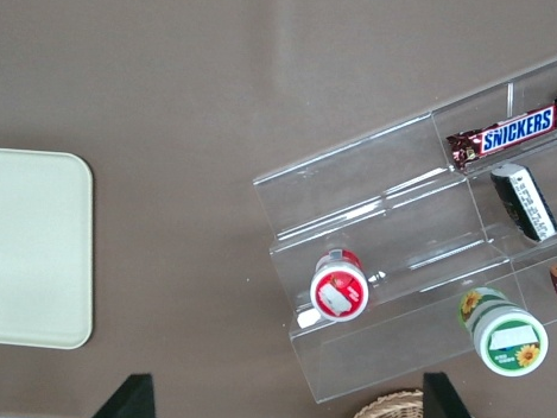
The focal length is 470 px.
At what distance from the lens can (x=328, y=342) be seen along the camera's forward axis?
0.573m

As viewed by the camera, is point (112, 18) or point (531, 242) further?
point (112, 18)

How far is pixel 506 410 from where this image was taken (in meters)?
0.584

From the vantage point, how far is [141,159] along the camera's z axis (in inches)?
23.85

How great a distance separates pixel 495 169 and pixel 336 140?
0.190 metres

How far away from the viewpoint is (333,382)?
19.69 inches

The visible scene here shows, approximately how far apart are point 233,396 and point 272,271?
0.584 feet

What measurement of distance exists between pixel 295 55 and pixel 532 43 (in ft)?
0.903

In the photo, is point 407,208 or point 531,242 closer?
point 531,242

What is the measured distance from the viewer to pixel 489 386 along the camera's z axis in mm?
583

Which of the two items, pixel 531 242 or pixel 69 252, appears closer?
pixel 531 242

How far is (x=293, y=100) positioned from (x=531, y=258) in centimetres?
32.0

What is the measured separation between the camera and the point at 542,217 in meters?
0.418

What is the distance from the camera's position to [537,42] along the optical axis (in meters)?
0.524

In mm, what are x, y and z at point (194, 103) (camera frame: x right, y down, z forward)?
(-101, -127, 586)

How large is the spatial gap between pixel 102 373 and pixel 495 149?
56.4 cm

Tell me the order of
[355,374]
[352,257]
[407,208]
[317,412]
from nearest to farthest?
[352,257]
[355,374]
[407,208]
[317,412]

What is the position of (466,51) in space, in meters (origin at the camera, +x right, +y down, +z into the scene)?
(0.218, -0.183, 0.535)

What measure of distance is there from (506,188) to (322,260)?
0.188 meters

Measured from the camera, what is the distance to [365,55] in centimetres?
55.0

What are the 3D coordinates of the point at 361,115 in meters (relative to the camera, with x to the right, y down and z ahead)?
(0.099, -0.112, 0.558)

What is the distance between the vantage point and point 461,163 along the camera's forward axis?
491 mm

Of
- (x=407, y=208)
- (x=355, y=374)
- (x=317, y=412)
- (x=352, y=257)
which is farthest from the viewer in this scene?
(x=317, y=412)
